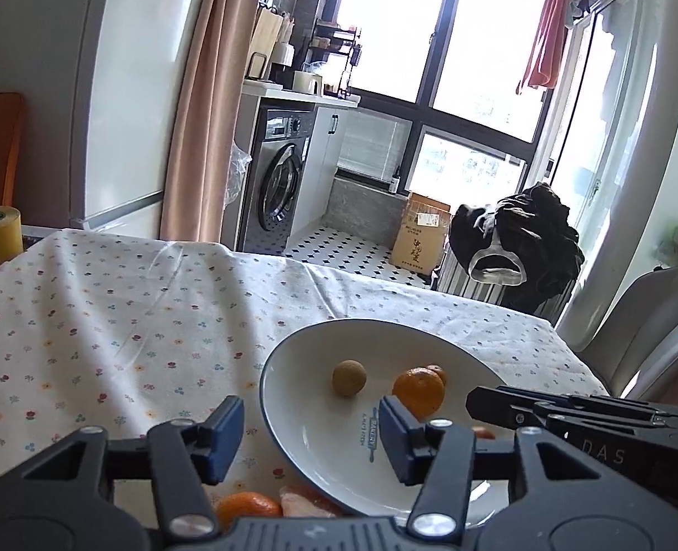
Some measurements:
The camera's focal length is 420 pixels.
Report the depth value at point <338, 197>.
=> Its depth is about 2884 mm.
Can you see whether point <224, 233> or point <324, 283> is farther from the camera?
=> That's point <224, 233>.
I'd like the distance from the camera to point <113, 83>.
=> Depth: 772 mm.
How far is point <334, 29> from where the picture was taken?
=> Somewhere near 2503 mm.
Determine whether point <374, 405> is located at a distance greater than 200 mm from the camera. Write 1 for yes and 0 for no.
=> 1
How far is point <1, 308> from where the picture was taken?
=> Point <1, 308> sits about 279 mm away.
